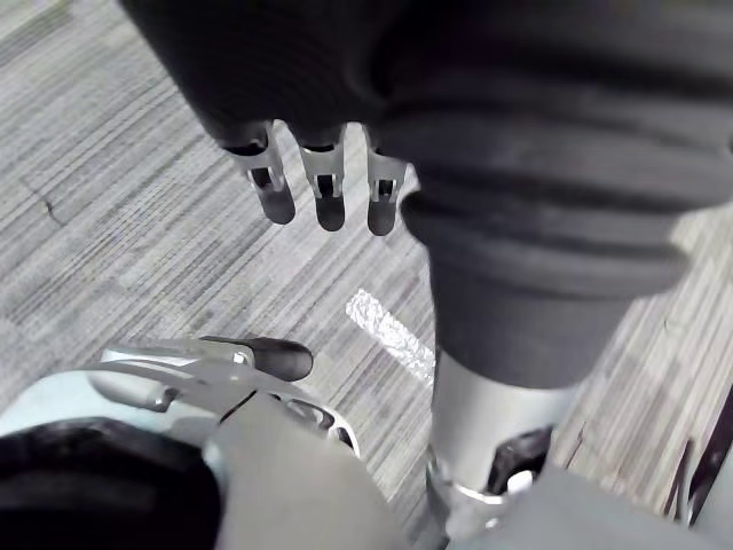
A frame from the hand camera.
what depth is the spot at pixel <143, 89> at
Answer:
about 53.2cm
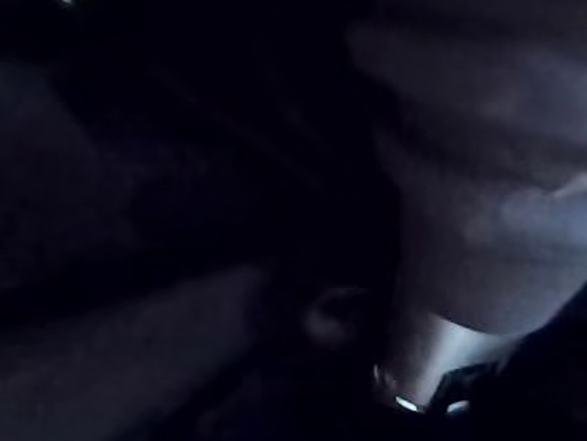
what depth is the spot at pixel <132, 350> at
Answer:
about 6.7cm
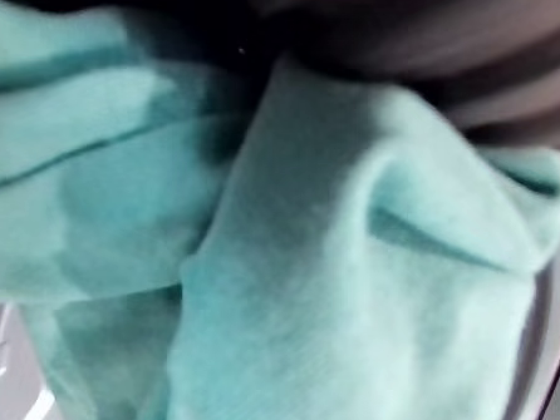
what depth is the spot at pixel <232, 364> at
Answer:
about 6.0cm
